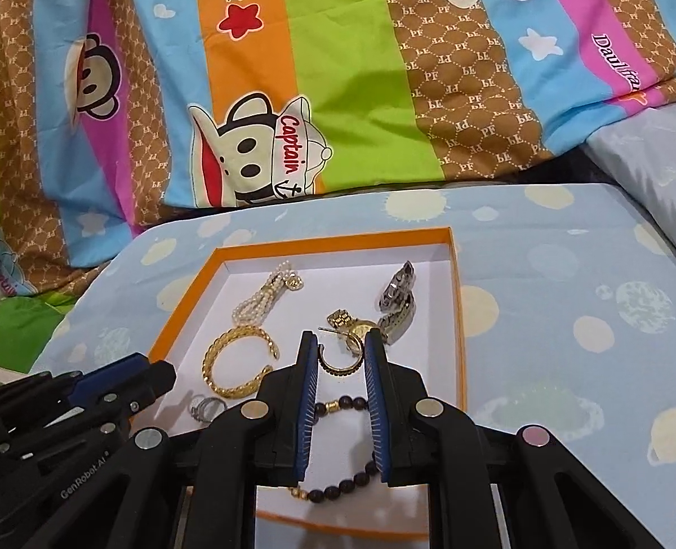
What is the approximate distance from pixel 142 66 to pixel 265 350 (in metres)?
0.562

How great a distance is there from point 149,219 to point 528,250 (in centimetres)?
57.0

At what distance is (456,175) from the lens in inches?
15.63

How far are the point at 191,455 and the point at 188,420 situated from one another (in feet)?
0.563

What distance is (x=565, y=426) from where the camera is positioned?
0.145 metres

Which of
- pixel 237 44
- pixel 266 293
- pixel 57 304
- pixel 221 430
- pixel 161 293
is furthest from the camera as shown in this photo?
pixel 57 304

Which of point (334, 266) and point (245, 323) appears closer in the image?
point (245, 323)

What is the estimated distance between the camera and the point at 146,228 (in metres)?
0.565

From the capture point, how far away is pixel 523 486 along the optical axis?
0.054 m

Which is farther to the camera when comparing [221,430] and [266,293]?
[266,293]

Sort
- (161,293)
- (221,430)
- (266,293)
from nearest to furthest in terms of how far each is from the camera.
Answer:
1. (221,430)
2. (266,293)
3. (161,293)

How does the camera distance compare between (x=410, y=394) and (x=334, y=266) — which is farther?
(x=334, y=266)

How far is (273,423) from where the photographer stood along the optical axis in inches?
2.93

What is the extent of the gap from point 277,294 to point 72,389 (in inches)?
7.03

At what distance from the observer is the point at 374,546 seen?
0.129 metres

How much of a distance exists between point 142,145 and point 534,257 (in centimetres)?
62.8

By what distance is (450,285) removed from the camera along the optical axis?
244 mm

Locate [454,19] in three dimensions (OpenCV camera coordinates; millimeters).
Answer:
(163, -352, 370)

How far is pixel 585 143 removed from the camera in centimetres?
30.9

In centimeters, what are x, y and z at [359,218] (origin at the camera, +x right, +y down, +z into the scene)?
(2.1, -5.5, 34.0)

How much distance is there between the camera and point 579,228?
0.248 m

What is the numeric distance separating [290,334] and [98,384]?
0.458 feet

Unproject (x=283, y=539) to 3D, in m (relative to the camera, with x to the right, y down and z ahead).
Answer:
(-0.028, 0.137, 0.140)
